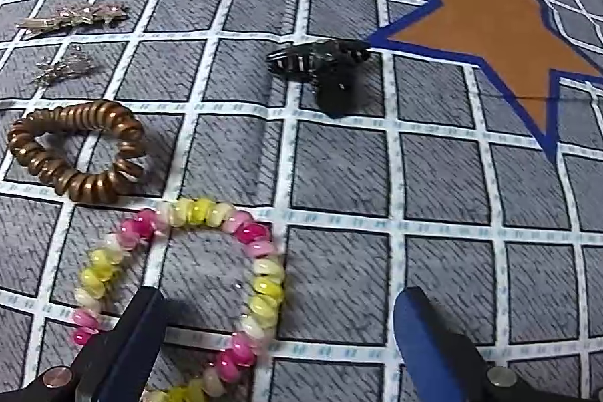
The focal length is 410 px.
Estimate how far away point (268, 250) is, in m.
0.13
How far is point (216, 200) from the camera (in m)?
0.14
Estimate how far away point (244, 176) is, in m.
0.14
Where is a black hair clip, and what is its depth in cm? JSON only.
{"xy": [328, 65], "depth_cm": 15.2}
